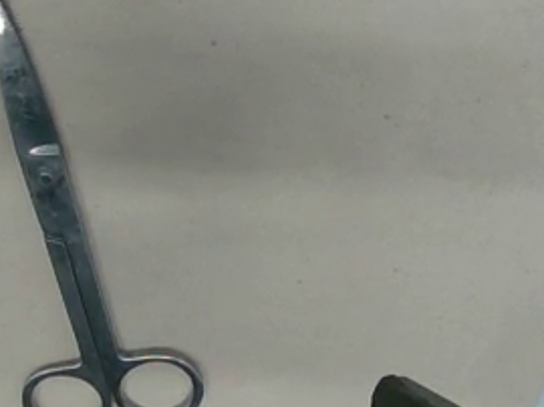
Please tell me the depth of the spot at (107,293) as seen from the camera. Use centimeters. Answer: About 20.8 centimeters.
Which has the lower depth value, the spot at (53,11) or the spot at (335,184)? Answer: The spot at (53,11).
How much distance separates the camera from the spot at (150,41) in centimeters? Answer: About 17.6 centimeters.
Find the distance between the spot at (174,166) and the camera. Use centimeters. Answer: About 19.2 centimeters.
